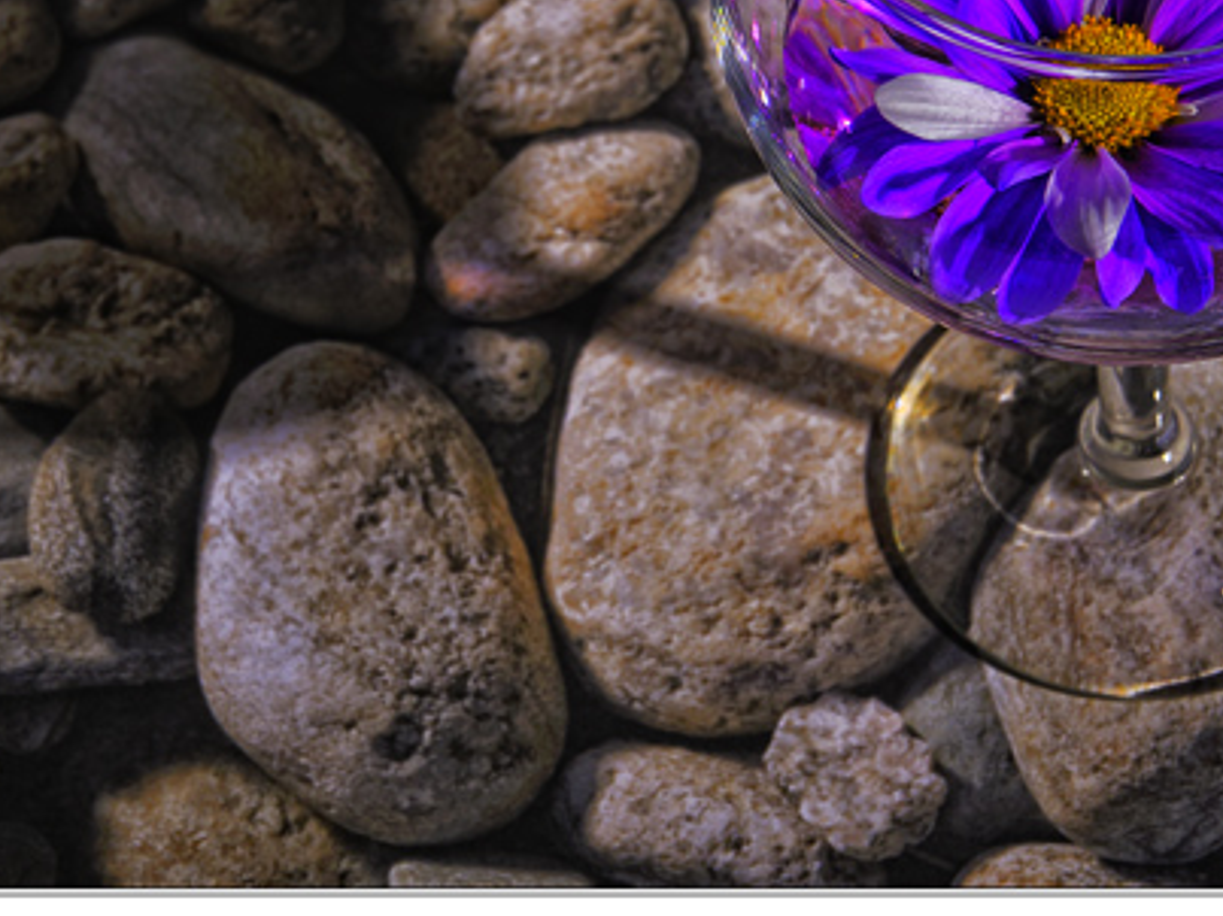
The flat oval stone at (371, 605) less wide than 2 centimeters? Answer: No.
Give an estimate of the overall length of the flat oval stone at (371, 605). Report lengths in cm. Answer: 6.5 centimeters.
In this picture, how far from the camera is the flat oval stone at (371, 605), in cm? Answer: 36.9 centimeters.
